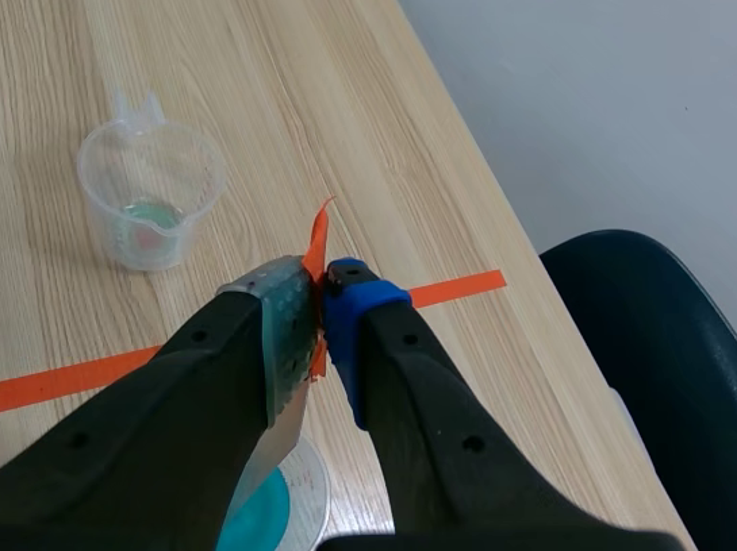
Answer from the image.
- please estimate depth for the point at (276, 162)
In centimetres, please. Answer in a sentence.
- In camera coordinates, the point at (276, 162) has a depth of 50.9 centimetres.
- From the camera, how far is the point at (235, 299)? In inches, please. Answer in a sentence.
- The depth of the point at (235, 299) is 4.0 inches.
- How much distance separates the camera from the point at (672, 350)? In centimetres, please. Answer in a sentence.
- The camera sees the point at (672, 350) at a depth of 54.1 centimetres.
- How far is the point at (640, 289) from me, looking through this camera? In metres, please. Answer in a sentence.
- Along the camera's viewing axis, the point at (640, 289) is 0.560 metres out.
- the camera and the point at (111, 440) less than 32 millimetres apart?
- Nope.
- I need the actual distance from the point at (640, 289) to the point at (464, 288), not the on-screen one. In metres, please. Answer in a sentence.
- Taking depth into account, the point at (640, 289) and the point at (464, 288) are 0.197 metres apart.
